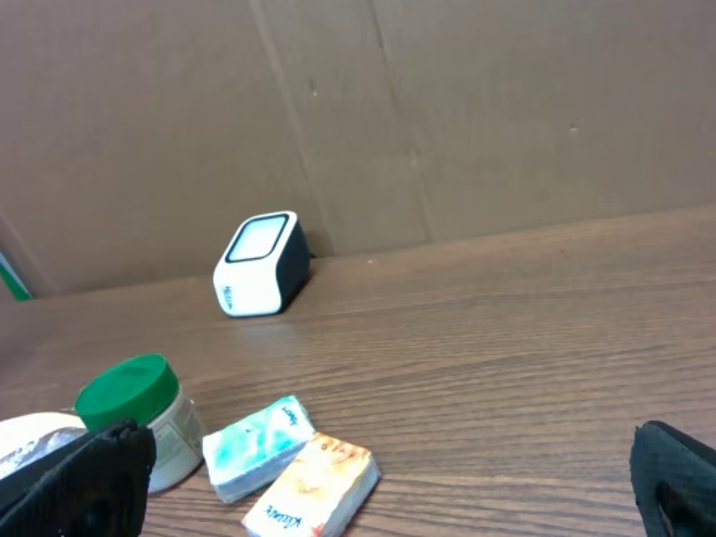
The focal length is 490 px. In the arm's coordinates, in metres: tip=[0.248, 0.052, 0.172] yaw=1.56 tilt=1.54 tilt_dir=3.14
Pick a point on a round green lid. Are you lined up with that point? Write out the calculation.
Round green lid: at (132, 393)
Spot straight below the gripper: below the picture
Error right in the picture: about -0.224 m
Error up in the picture: about 0.194 m
Picture right, in the arm's axes = (cos(yaw), sin(yaw)) = (cos(1.56), sin(1.56)) = (0.011, 1.000)
Picture up, in the arm's axes = (-sin(yaw), cos(yaw)) = (-1.000, 0.011)
Move = error right * picture right + error up * picture up = -0.224 * (0.011, 1.000) + 0.194 * (-1.000, 0.011) = (-0.196, -0.222) m
Goal = tip + move = (0.248, 0.052) + (-0.196, -0.222) = (0.052, -0.170) m
Length of the move = sqrt((-0.196)^2 + (-0.222)^2) = 0.296 m
Lined up (within 0.02 m)? 0.296 >= 0.02, so no
